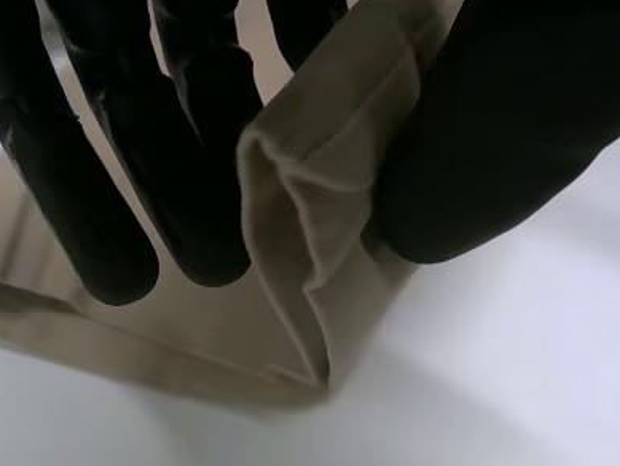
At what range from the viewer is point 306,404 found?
201 millimetres

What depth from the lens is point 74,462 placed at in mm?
203

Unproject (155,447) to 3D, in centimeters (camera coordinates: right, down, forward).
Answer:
(-5.2, 7.1, 20.1)

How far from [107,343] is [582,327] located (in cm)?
16.4

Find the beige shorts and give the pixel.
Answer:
[314,209]

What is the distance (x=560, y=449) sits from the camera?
18.5 centimetres

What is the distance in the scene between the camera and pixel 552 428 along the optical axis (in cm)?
18.9

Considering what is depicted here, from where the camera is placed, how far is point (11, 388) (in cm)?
22.2

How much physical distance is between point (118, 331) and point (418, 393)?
0.363 ft

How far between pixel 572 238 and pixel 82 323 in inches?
7.10

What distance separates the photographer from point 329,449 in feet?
0.630

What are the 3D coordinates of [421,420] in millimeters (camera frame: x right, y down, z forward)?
(35, 59, 194)

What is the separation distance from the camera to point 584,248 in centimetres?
21.8

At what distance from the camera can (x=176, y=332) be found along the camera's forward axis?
8.70 inches

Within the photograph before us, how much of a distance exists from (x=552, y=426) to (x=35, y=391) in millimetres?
177
